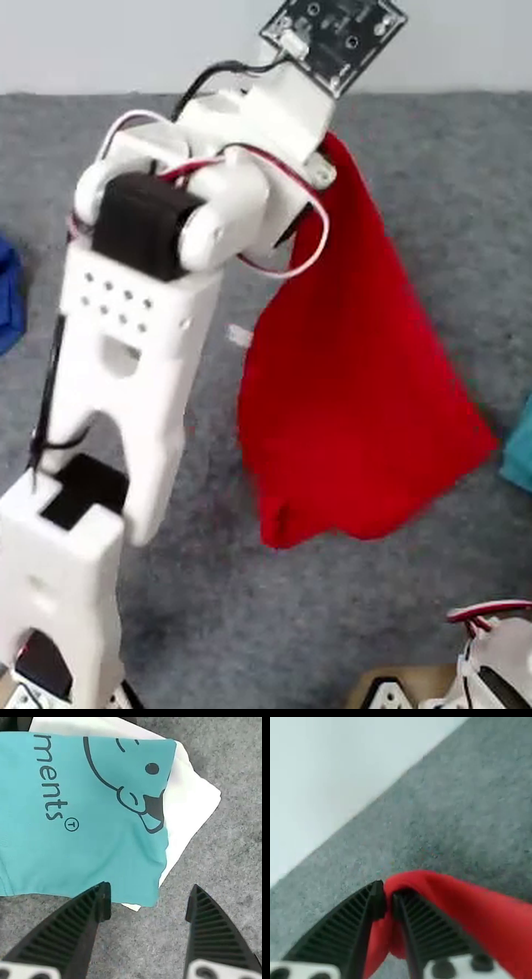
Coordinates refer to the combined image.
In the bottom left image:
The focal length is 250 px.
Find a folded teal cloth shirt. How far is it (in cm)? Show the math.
Position in the image: (68, 810)
Opposite edges: (53, 894), (61, 736)
Apparent size = √((61 − 53)² + (894 − 736)²) = 158 px
Actual size ≈ 13.2 cm
Depth = focal length × actual size ÷ apparent size = 250 × 13.2 ÷ 158 = 20.9 cm
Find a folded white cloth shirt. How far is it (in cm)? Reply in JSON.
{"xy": [189, 800], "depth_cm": 20.5}
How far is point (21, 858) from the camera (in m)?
0.212
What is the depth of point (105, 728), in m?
0.205
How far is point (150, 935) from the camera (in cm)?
27.2
